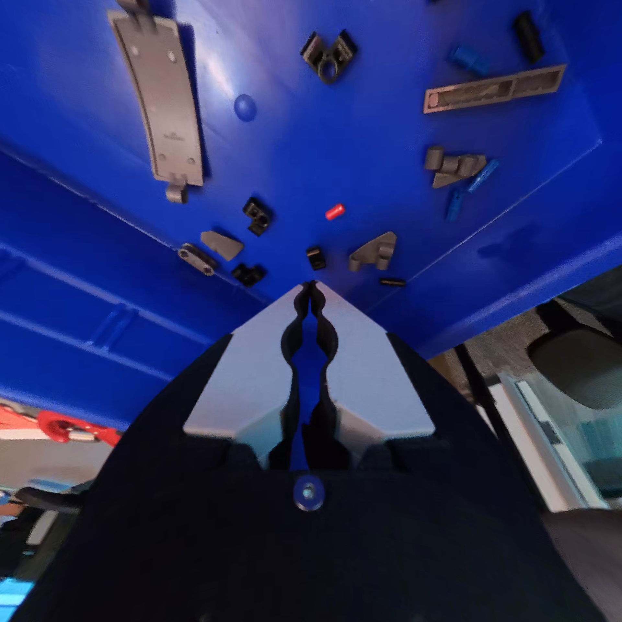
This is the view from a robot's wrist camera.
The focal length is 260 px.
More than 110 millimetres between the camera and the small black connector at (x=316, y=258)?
yes

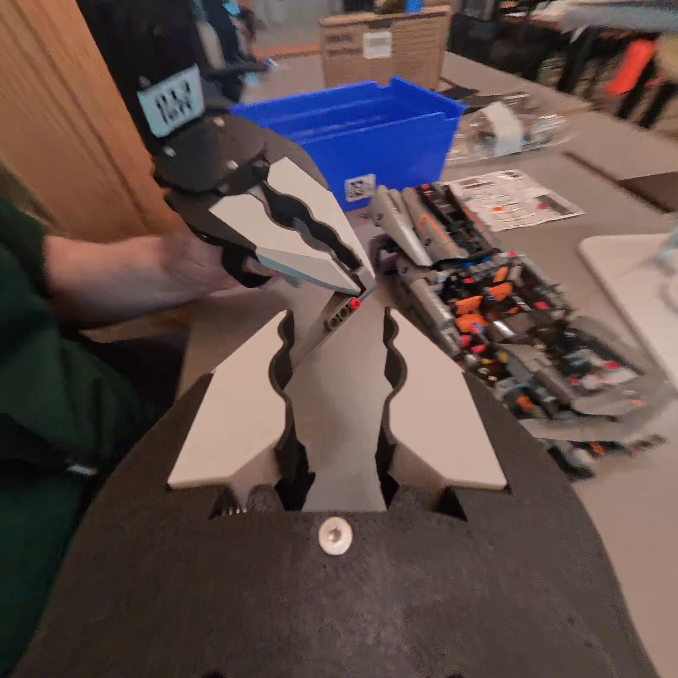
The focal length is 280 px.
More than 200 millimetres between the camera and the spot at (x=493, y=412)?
no

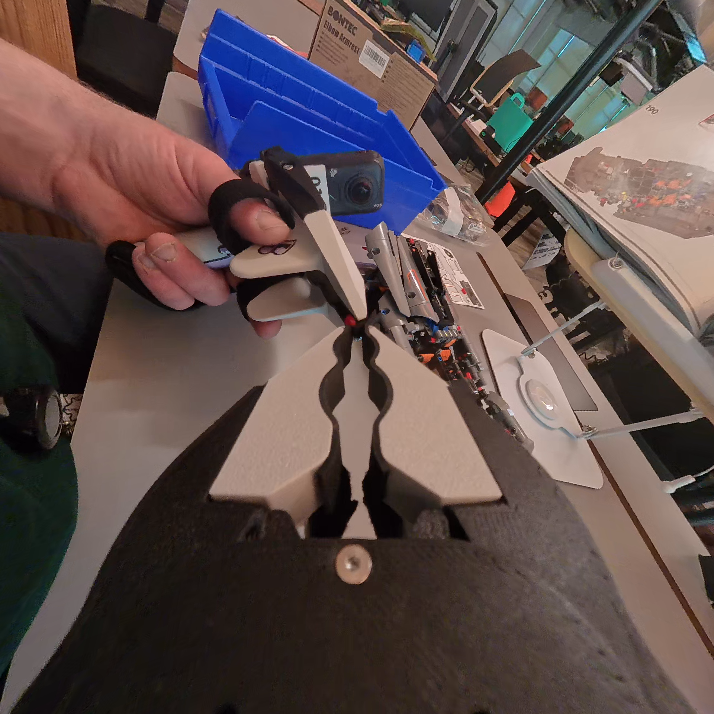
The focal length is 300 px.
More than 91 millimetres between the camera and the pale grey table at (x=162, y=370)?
yes

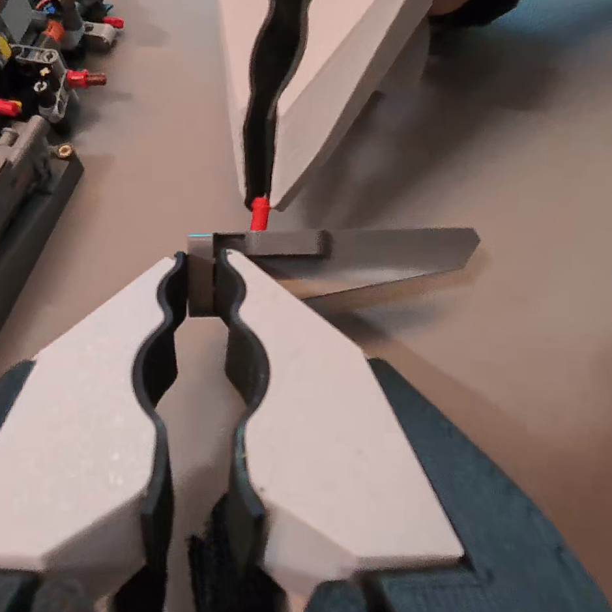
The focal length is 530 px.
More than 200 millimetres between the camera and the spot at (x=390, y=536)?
no

